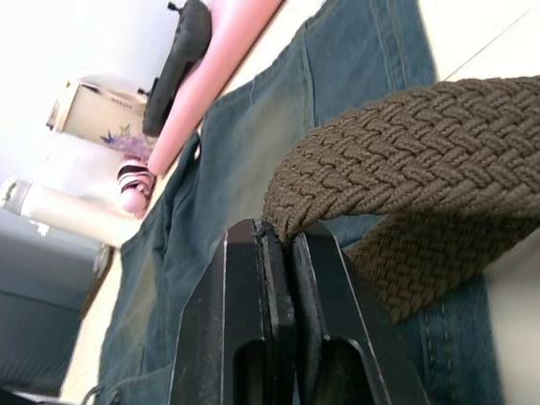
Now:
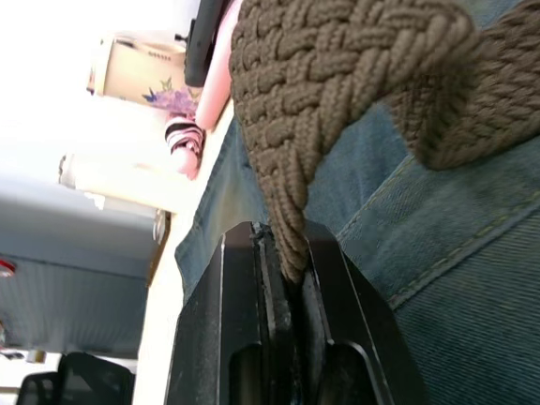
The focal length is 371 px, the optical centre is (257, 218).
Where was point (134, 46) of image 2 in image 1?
[98, 92]
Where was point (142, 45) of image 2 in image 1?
[106, 92]
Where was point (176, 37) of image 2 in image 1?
[139, 90]
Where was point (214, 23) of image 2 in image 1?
[174, 86]
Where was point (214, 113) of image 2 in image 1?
[165, 162]
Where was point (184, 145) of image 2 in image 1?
[134, 187]
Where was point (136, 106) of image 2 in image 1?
[91, 145]
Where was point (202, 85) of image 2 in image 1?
[157, 136]
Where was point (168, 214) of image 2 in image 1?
[111, 248]
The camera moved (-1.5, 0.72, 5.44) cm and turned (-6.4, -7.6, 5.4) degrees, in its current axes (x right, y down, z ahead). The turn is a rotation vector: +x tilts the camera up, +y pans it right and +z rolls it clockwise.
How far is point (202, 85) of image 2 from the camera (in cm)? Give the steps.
Same point in image 1: (157, 136)
Lens distortion: small
With the camera's turn undone = (157, 136) rotated by (6.4, 7.6, -5.4) degrees = (197, 102)
Shift in y = 102 - 85 = 17 px
Pixels from centre = 102 - 218 = -116 px
Depth = (focal length * move down - pixels from centre * move ahead) / shift = (371 * 0.72 - (-116) * 5.44) / 17 = (267.12 - (-631.04)) / 17 = 898.16 / 17 = 52.8 cm
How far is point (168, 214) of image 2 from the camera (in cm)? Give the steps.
Same point in image 1: (111, 248)
Lens distortion: small
With the camera's turn undone = (111, 248) rotated by (6.4, 7.6, -5.4) degrees = (167, 217)
Shift in y = 217 - 214 = 3 px, too small to triangulate
Estimated depth ~ 76.8 cm
